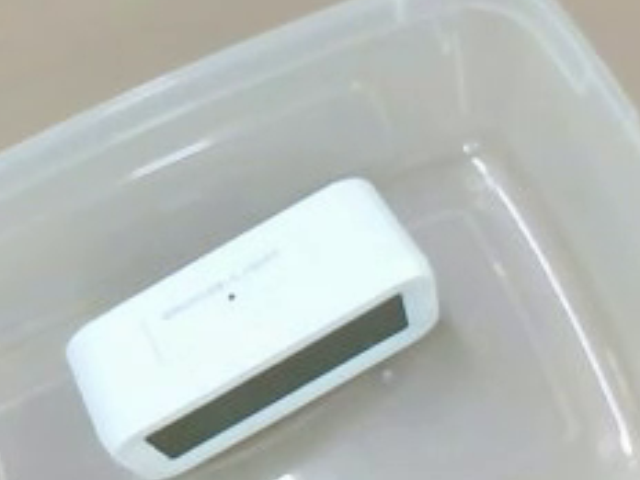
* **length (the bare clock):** 13.2 cm
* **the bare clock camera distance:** 35.1 cm
